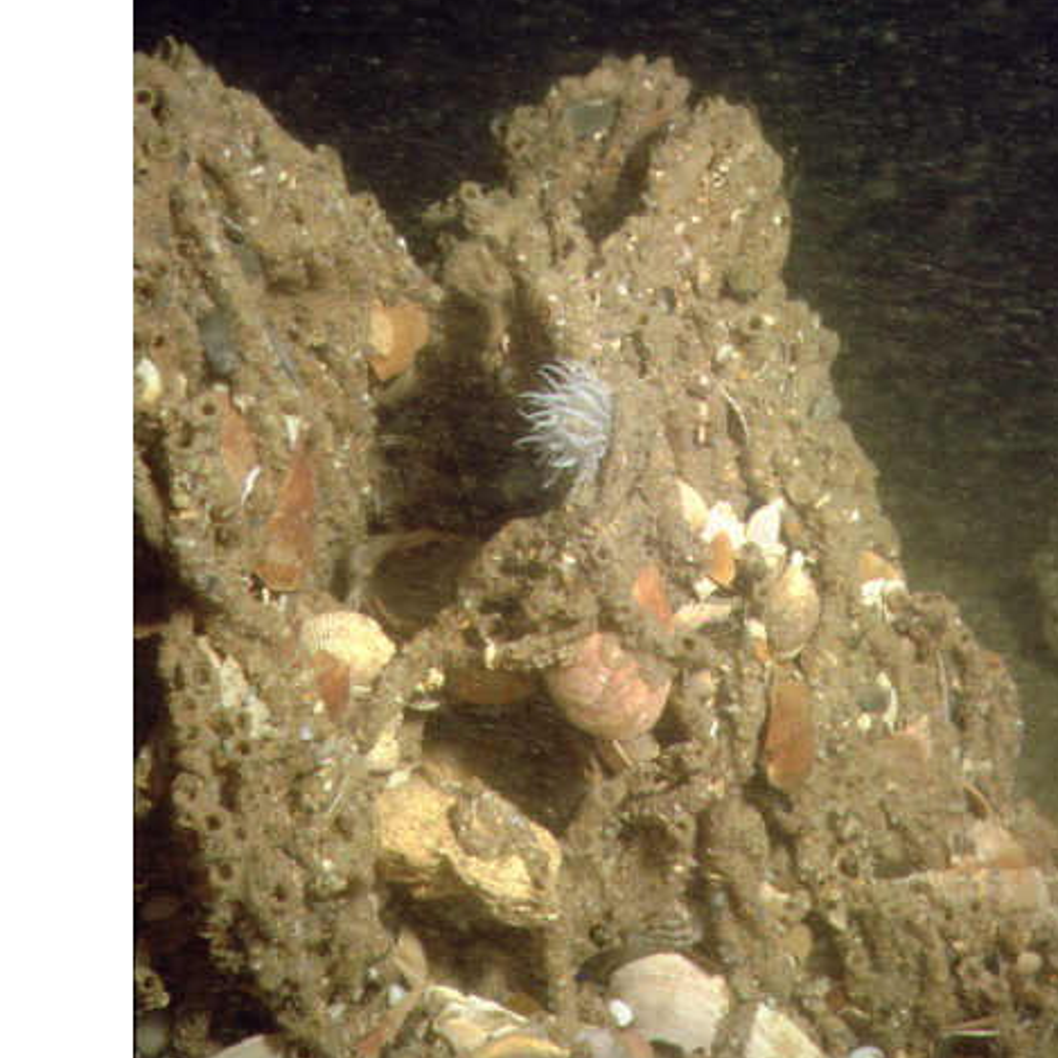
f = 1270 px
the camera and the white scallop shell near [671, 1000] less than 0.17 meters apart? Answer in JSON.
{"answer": false}
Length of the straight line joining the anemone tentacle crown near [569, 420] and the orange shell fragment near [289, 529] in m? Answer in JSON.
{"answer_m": 0.072}
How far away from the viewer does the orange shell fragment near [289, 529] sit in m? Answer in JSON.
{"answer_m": 0.305}
